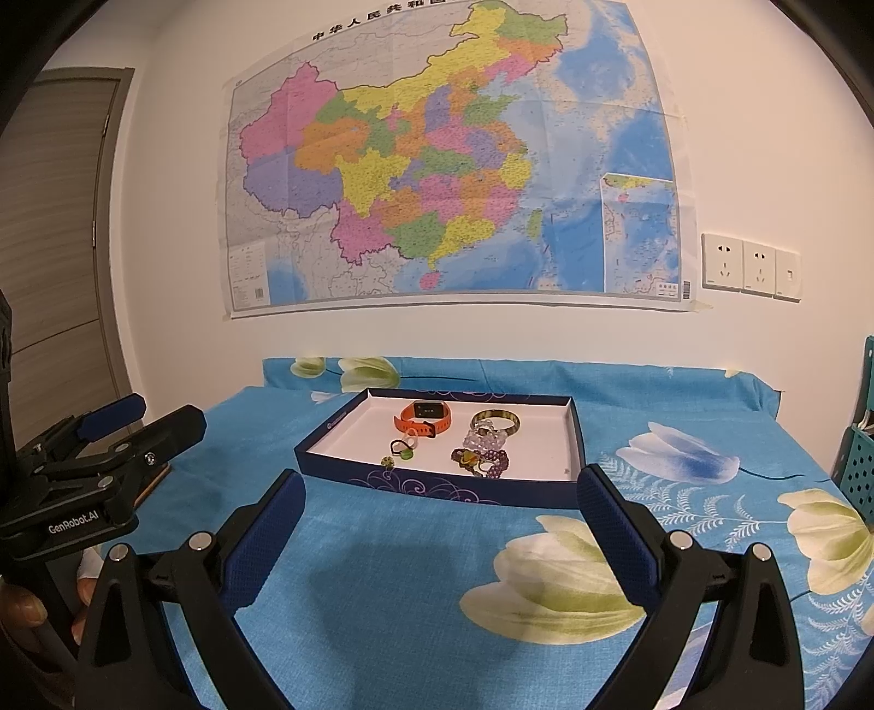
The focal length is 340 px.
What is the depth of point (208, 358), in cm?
75.3
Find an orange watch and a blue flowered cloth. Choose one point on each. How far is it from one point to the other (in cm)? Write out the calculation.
Orange watch: at (420, 410), depth ≈ 45.1 cm
Blue flowered cloth: at (393, 600), depth ≈ 19.4 cm
Offset in the image plane ≈ 11.1 cm
Depth offset = 45.1 - 19.4 = 25.7 cm
Total distance = √(offset in the image plane² + depth offset²) = √(11.1² + 25.7²) = 28.0 cm
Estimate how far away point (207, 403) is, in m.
0.82
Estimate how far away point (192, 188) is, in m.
0.60
